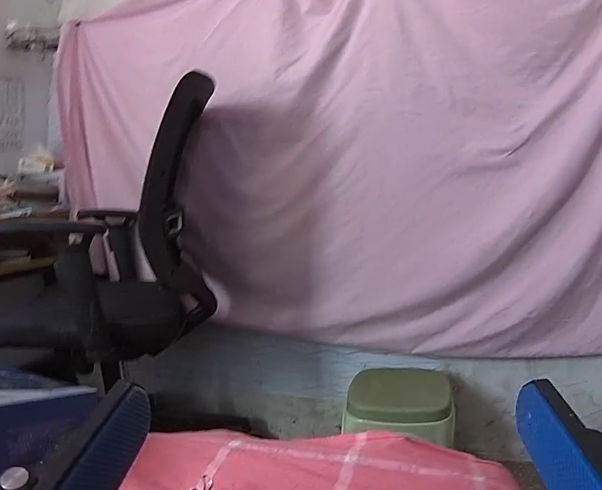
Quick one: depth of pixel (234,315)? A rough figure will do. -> 113 cm.
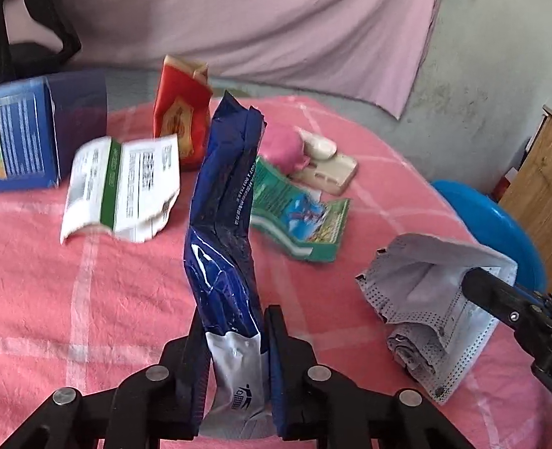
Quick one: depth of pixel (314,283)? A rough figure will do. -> 16 cm.
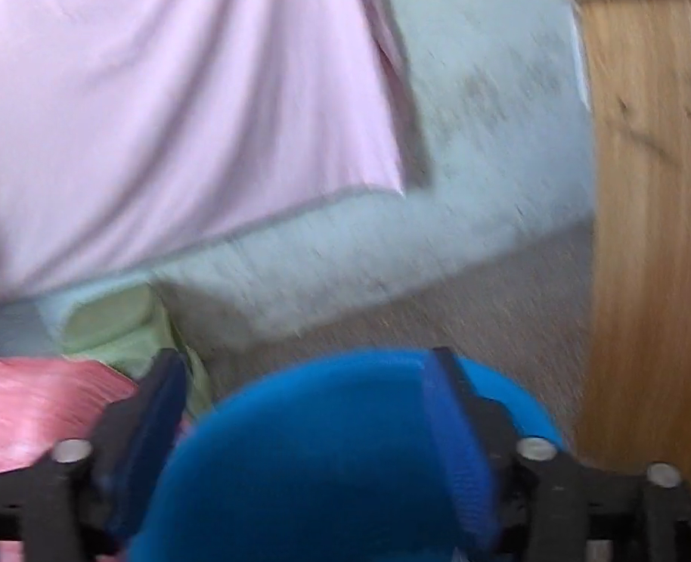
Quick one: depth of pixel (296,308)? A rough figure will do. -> 121 cm.
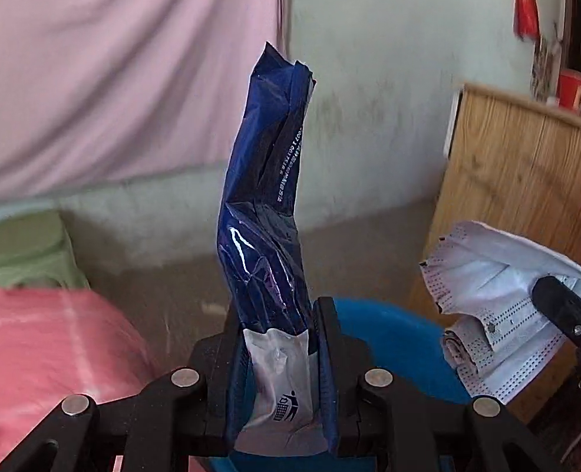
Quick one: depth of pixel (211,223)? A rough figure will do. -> 120 cm.
